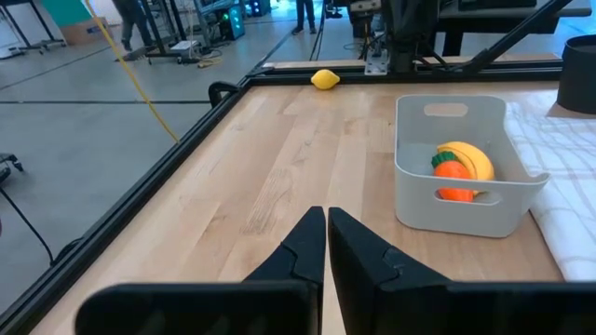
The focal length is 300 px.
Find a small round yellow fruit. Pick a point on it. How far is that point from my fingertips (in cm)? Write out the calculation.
Where the fingertips would meet: at (328, 223), depth ~ 11.0 cm
Small round yellow fruit: at (325, 80), depth ~ 69.2 cm
Forward = object depth - fingertip depth = 69.2 - 11.0 = 58.2 cm
Right of the fingertips ~ 4.7 cm
Down from the fingertips ~ -22.7 cm
Straight-line distance = sqrt(forward**2 + right**2 + down**2) = sqrt(58.2**2 + 4.7**2 + (-22.7)**2) = 62.6 cm
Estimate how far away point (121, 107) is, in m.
3.350
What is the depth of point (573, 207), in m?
0.316
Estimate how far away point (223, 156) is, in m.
0.519
